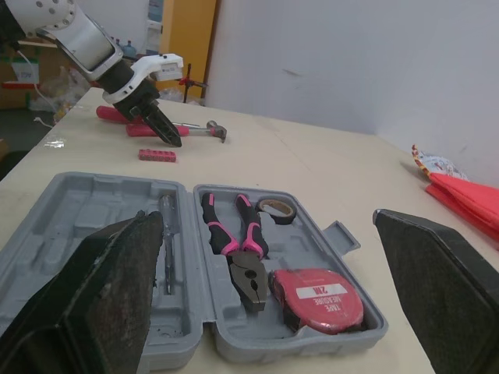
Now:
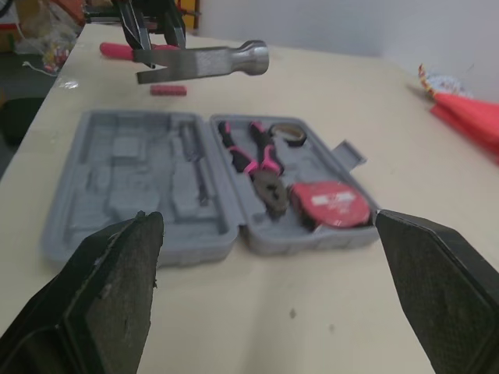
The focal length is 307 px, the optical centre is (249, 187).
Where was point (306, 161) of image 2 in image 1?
[295, 241]
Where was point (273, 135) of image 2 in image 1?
[260, 210]
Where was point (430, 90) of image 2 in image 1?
[425, 169]
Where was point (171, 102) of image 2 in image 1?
[158, 168]
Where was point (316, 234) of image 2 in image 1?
[298, 339]
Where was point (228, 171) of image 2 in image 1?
[203, 252]
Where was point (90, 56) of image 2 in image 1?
[85, 118]
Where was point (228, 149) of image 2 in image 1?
[208, 225]
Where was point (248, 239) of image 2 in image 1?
[215, 341]
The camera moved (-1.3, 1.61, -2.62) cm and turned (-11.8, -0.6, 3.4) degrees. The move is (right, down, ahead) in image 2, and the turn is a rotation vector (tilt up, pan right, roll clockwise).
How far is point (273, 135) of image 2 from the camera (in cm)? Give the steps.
Match in image 1: (260, 210)
Lens distortion: small
With the camera's turn undone = (260, 210) rotated by (11.8, 0.6, -3.4) degrees = (263, 146)
Disparity in y = 146 − 135 = 11 px
Pixels from centre = 146 − 187 = -41 px
Depth = (focal length × move down − pixels from centre × move ahead) ÷ disparity = (307 × 1.61 − (-41) × (-2.62)) ÷ 11 = (494.27 − 107.42) ÷ 11 = 386.85 ÷ 11 = 35.2 cm
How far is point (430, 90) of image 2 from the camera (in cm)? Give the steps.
Match in image 1: (425, 169)
Lens distortion: small
With the camera's turn undone = (425, 169) rotated by (11.8, 0.6, -3.4) degrees = (433, 92)
Disparity in x = 433 − 430 = 3 px, too small to triangulate
Estimated depth ≈ 63.3 cm
